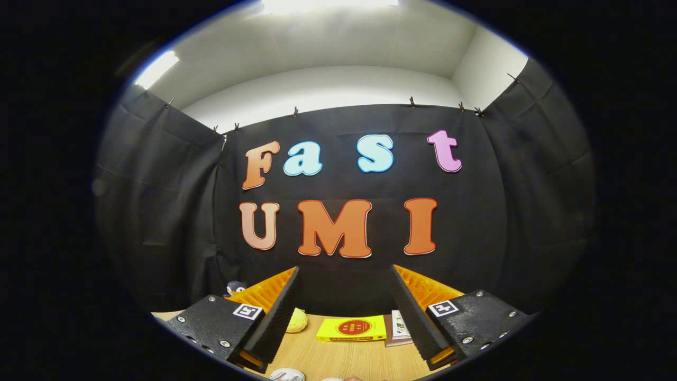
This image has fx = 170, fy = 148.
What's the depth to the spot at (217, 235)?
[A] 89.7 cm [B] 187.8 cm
[A] 89.7 cm
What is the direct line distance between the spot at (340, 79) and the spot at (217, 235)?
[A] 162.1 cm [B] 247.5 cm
[A] 162.1 cm
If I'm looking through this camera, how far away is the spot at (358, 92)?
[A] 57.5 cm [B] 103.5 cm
[B] 103.5 cm
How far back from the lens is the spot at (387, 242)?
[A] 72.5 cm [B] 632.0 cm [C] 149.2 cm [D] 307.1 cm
[A] 72.5 cm
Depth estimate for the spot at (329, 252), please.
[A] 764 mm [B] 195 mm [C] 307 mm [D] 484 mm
[A] 764 mm
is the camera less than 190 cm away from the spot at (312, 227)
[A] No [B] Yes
[B] Yes
